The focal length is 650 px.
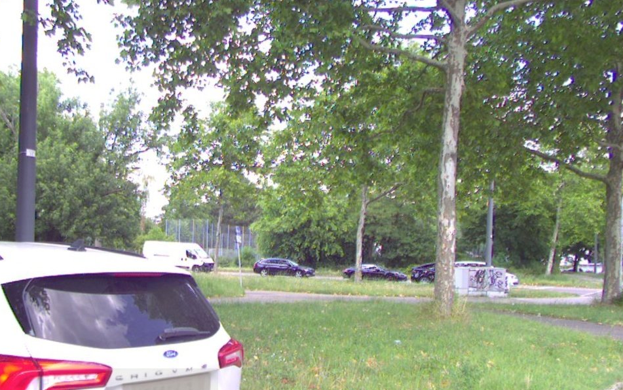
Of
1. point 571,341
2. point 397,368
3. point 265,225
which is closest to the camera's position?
point 397,368

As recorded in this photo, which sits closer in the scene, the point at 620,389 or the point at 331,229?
the point at 620,389

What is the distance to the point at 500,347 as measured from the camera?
392 inches

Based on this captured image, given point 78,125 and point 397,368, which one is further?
point 78,125

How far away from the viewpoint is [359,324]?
12.2 m

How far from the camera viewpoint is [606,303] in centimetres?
2261

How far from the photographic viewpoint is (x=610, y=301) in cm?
2255

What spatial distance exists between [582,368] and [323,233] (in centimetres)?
5578

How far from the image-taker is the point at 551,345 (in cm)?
1023

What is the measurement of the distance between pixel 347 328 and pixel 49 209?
17.9m

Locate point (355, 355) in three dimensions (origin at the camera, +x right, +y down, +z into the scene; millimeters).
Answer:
(545, 1983, 8483)

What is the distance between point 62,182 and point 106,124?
3.35 m

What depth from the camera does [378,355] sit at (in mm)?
8719

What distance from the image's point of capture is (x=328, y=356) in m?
8.36

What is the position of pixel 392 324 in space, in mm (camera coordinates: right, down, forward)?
(1469, 2331, 12562)

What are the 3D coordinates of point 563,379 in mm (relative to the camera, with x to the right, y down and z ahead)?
(2748, 1993, 7795)

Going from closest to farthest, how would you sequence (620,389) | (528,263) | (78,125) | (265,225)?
(620,389)
(78,125)
(265,225)
(528,263)

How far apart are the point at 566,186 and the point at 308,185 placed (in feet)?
114

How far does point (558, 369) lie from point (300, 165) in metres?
28.2

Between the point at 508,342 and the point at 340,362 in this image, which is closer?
the point at 340,362

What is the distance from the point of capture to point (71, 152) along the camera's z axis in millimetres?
29301

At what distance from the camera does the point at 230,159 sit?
44.2 meters

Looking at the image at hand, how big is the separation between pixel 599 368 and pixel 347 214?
60011 mm
